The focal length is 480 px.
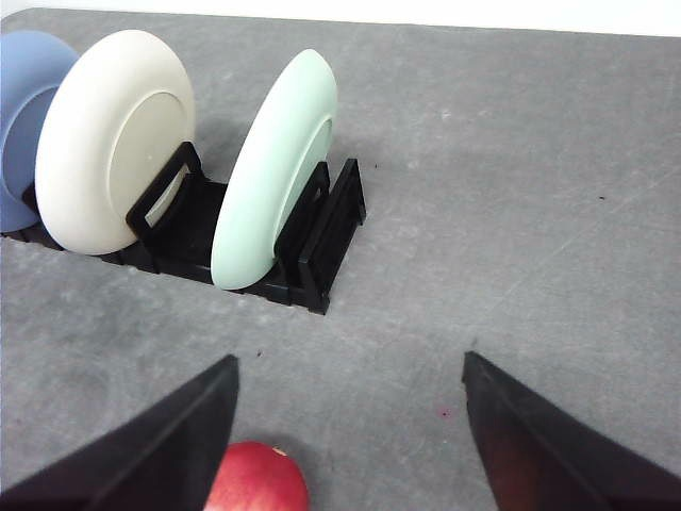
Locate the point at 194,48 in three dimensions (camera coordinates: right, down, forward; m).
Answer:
(-0.236, -0.312, 0.734)

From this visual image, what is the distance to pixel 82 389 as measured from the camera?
16.12 inches

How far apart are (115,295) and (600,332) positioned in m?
0.43

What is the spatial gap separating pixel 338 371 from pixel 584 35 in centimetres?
53.7

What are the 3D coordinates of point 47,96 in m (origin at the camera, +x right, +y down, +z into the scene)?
(-0.272, -0.142, 0.435)

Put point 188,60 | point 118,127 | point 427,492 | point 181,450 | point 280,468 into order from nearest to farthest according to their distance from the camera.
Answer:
point 181,450, point 280,468, point 427,492, point 118,127, point 188,60

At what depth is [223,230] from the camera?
1.011 feet

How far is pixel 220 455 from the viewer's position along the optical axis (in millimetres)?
110

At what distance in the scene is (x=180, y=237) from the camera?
0.49 m

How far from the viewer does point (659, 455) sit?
32.5 centimetres

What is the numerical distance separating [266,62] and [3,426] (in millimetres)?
531

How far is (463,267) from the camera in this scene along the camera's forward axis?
1.427 ft

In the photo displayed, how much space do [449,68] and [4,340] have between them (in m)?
0.58

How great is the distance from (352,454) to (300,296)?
0.14 meters

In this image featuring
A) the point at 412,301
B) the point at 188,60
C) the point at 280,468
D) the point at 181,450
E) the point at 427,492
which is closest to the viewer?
the point at 181,450

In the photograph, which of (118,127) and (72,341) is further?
(72,341)

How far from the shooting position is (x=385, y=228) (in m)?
0.47

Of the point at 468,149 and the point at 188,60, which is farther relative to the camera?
the point at 188,60

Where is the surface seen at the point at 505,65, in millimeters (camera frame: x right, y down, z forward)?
(195, -236, 605)

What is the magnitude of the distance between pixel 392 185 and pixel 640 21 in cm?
39.0

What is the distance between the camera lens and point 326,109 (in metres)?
0.35

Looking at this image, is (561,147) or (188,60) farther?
(188,60)

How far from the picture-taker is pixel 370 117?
1.907 ft
